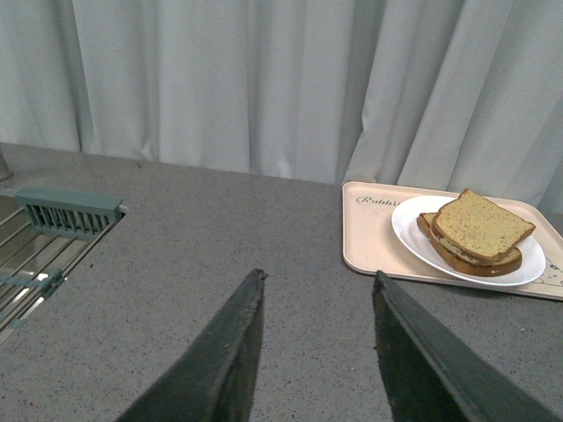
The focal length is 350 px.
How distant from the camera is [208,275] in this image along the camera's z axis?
0.485 metres

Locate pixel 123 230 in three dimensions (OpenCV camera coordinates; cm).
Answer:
(-25.3, 2.4, 56.1)

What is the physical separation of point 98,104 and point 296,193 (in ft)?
1.447

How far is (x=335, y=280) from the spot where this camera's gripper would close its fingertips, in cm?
40.1

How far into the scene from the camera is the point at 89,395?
338mm

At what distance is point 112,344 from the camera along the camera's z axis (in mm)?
386

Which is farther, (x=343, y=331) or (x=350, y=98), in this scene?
(x=350, y=98)

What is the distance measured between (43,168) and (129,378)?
0.557 metres

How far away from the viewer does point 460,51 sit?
545mm

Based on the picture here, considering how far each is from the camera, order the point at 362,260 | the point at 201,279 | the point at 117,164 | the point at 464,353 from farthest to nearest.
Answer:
the point at 117,164, the point at 362,260, the point at 201,279, the point at 464,353

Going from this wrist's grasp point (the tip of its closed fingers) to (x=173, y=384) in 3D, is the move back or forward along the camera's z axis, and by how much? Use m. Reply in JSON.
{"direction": "back", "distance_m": 0.042}

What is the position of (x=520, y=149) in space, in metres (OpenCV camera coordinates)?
(0.430, -0.119, 0.626)

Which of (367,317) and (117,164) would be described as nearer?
(367,317)

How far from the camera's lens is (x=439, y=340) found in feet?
0.232

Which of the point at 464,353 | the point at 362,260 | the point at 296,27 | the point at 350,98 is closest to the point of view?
the point at 464,353

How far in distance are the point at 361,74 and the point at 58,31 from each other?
57.0 cm

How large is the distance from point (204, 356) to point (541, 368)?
1.566ft

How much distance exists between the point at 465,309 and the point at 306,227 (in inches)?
10.38

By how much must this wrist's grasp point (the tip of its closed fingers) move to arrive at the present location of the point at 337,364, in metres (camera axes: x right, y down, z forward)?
(0.051, 0.143, 0.279)

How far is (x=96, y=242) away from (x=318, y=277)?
34.2 centimetres

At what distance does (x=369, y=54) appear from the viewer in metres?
0.592

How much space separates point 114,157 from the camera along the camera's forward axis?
2.539 feet

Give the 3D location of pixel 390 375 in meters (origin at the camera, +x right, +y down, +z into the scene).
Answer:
(0.027, 0.039, 0.086)

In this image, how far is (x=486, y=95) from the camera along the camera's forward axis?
1.955ft

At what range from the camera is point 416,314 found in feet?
0.257

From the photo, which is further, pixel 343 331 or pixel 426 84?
pixel 426 84

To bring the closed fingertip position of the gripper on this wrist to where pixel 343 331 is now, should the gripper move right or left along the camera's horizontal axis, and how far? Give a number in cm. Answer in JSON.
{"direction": "right", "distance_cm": 6.4}
